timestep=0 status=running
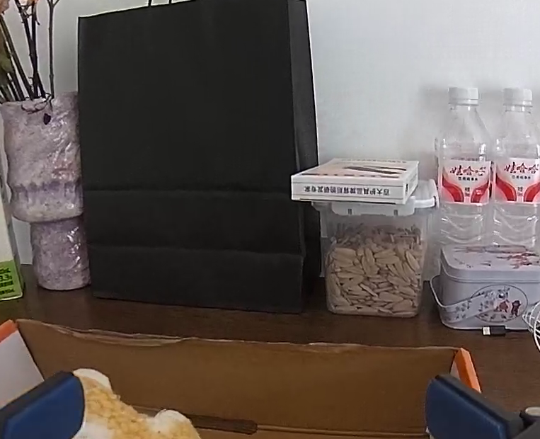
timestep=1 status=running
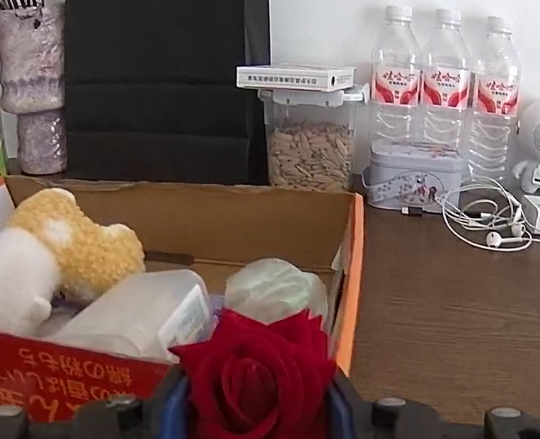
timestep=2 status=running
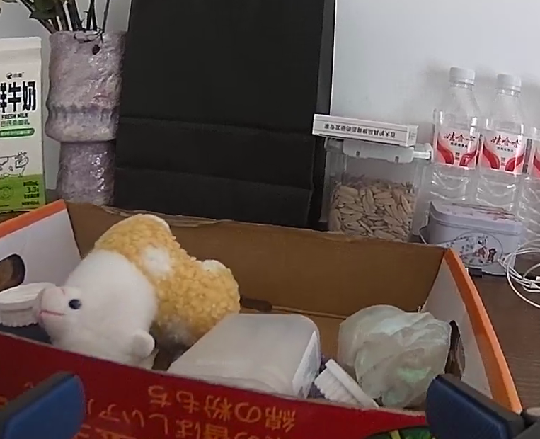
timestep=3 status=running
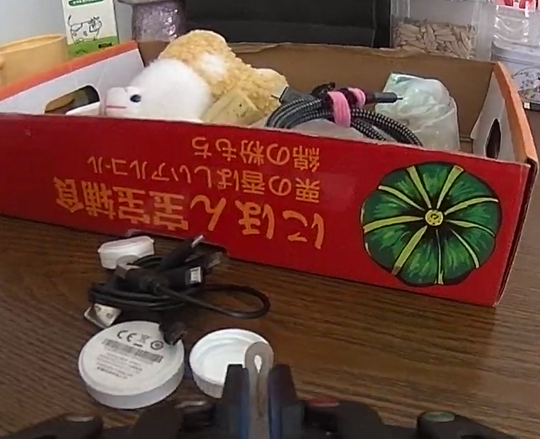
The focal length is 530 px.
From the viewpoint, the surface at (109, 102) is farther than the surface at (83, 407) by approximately 4.5 inches.
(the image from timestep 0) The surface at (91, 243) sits 23.3 inches from the camera.
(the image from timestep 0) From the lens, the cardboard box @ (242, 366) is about 13.3 inches away.
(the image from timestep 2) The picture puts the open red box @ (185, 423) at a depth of 7.8 inches.
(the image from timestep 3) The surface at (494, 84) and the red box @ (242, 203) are 9.2 inches apart.
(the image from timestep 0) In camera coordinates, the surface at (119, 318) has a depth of 21.4 inches.
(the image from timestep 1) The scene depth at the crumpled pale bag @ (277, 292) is 11.3 inches.
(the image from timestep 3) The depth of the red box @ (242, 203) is 9.5 inches.
